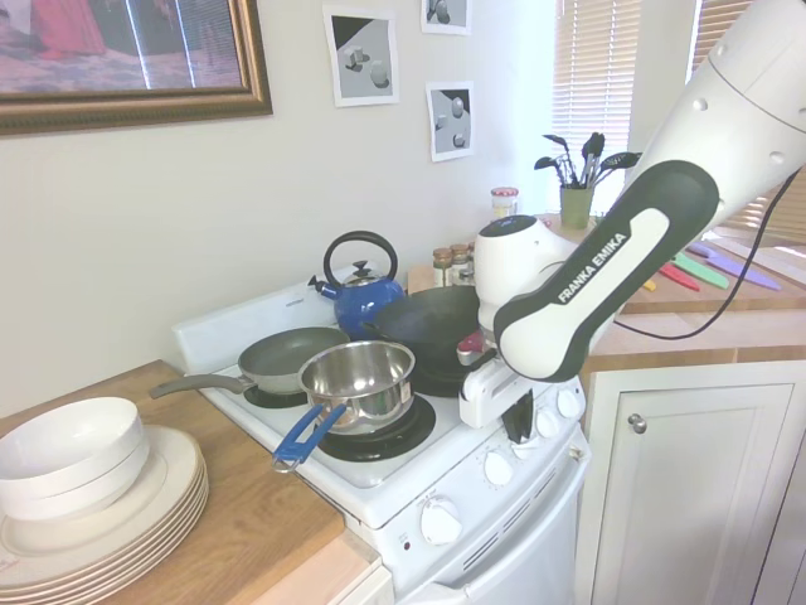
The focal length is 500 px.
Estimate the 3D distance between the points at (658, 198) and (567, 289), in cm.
10.6
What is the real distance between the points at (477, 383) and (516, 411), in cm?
12.2
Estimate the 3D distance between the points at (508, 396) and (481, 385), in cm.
6.7
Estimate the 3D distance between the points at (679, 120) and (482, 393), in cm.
36.8
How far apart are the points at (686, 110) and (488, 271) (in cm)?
26.1
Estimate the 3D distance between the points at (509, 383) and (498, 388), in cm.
2.1
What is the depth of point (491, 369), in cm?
63.2
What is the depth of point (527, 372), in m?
0.50
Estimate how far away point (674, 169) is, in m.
0.37
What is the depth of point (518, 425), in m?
0.72
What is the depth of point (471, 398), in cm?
62.8
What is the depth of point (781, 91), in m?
0.33
